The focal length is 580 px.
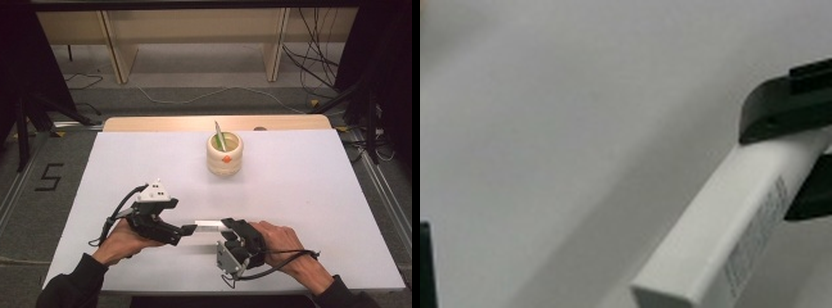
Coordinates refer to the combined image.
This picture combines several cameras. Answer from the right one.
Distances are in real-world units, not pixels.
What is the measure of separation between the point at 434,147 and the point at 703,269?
0.163 metres

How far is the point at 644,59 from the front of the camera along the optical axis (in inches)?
12.51

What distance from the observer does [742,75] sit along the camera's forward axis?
320 millimetres

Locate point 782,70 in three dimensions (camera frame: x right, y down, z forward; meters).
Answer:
(0.086, -0.046, 0.328)

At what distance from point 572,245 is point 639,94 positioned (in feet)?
0.317

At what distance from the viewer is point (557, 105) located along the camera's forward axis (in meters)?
0.288

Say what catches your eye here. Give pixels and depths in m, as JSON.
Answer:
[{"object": "tube", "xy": [735, 235], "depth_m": 0.150}]

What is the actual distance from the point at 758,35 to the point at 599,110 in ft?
0.376

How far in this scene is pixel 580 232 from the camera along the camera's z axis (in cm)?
24.4

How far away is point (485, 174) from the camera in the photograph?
256 millimetres

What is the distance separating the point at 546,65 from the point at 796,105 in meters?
0.165

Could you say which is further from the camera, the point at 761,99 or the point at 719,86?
the point at 719,86

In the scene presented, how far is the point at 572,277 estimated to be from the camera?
23.0 centimetres

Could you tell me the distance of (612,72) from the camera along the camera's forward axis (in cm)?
30.7

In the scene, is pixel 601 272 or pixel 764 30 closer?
pixel 601 272

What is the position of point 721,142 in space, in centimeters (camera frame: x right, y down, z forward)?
(4.7, -0.5, 28.7)

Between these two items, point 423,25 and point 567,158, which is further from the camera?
point 423,25

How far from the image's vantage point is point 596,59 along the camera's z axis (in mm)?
312
